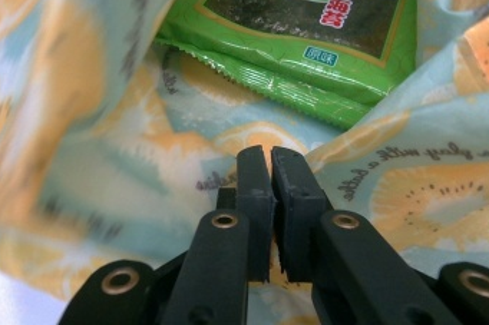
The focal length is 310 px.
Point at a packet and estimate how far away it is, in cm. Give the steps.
Position in the image: (311, 42)
Edges: (192, 55), (413, 55)
Apparent span = 413 - 192 = 221 px
Actual span ~ 9.0 cm
Distance = focal length * actual span / apparent span = 310 * 9.0 / 221 = 12.6 cm
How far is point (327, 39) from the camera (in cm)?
12.9
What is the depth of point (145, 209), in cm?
9.4
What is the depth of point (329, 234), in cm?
6.5
